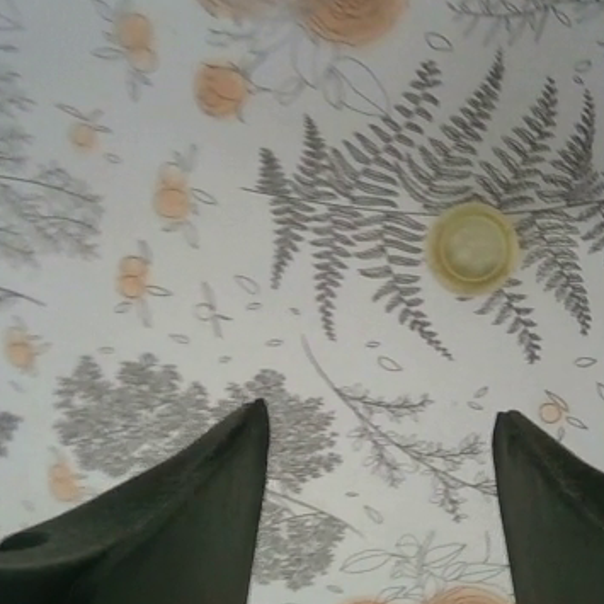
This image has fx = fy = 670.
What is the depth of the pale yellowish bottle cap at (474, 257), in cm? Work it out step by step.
Physical size ≈ 3.1 cm
Endpoints: (461, 204), (483, 293)
Size in pixels = √((483 - 461)² + (293 - 204)²) = 92 px
Depth = focal length · physical size / size in pixels = 670 · 3.1 / 92 = 22.6 cm
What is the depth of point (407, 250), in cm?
23.2
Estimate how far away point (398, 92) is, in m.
0.222
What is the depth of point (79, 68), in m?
0.243
